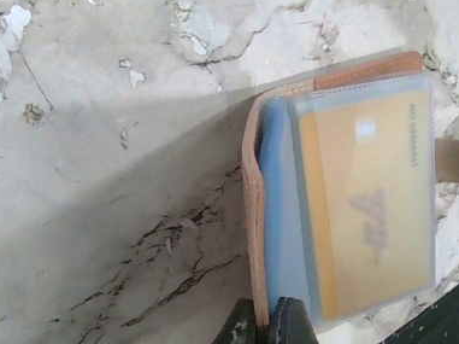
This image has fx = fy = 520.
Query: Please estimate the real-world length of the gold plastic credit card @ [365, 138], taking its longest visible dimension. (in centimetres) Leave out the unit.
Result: 8.4
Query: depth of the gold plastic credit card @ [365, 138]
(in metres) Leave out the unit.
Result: 0.192
